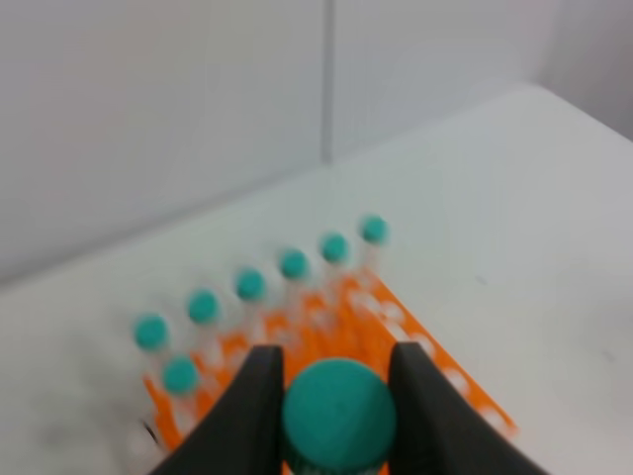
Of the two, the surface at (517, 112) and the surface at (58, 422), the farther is the surface at (517, 112).
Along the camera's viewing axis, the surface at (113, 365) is 19 inches out.
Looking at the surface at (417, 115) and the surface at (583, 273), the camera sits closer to the surface at (583, 273).
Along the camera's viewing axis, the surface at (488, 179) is 28 inches out.
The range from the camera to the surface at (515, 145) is 30 inches.
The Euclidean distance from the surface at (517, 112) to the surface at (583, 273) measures 11 inches.
